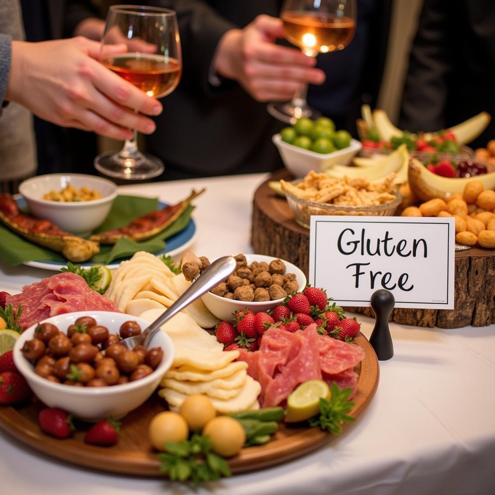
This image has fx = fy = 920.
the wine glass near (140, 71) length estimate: 0.206 m.
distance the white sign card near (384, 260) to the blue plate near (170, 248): 0.299 m.
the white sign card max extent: 0.157 m.
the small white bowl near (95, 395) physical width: 0.122 m.
